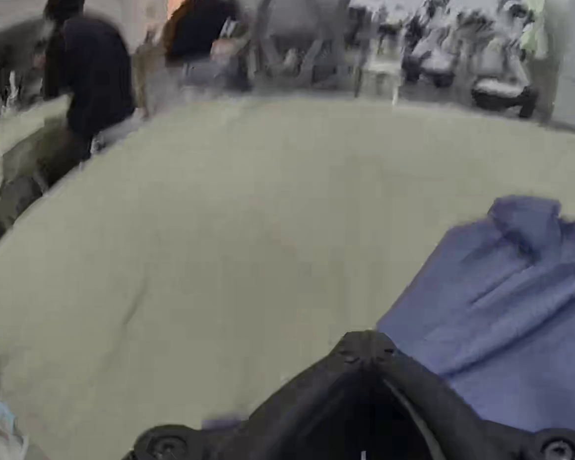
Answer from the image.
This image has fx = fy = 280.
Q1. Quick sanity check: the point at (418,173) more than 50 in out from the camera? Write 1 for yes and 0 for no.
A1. 0

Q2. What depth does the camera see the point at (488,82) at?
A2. roughly 80.6 in

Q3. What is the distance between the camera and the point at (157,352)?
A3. roughly 10.7 in

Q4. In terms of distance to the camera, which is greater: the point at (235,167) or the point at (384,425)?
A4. the point at (235,167)

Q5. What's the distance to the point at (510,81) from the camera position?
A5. roughly 78.6 in

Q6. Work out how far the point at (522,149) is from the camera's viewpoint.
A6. roughly 21.8 in

